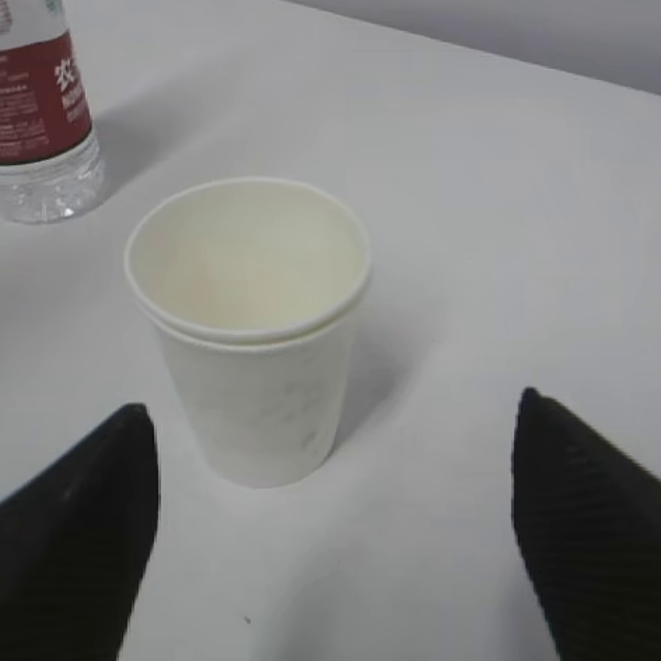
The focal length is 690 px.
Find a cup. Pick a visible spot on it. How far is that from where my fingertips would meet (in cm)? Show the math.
Where the fingertips would meet: at (336, 443), depth ≈ 12.1 cm
Cup: at (248, 269), depth ≈ 24.0 cm
Ahead = object depth − fingertip depth = 24.0 − 12.1 = 11.9 cm
Right of the fingertips ≈ -3.2 cm
Down from the fingertips ≈ -3.6 cm
Distance = √(ahead² + right² + down²) = √(11.9² + (-3.2)² + (-3.6)²) = 12.8 cm
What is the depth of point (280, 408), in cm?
20.8
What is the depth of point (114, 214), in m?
0.369
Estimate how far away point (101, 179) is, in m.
0.377
